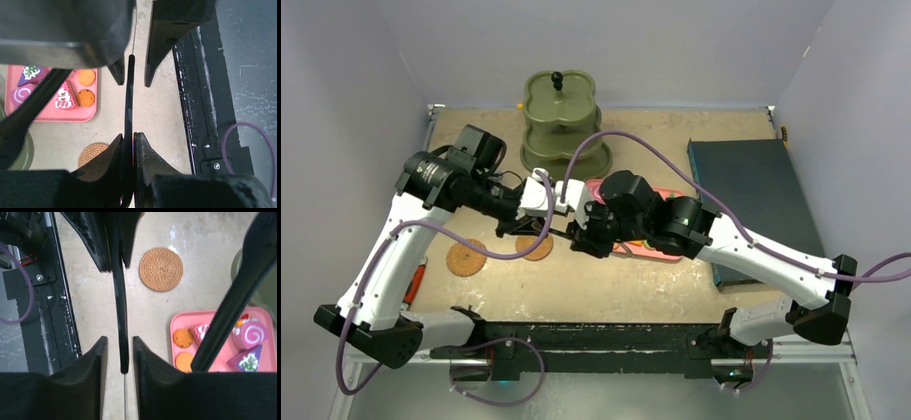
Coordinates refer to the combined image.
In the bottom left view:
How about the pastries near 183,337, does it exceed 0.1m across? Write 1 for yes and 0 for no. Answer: 0
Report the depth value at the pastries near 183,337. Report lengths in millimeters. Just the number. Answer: 402
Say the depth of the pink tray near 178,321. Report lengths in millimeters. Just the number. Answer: 411
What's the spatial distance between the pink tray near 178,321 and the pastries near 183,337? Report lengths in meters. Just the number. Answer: 0.036
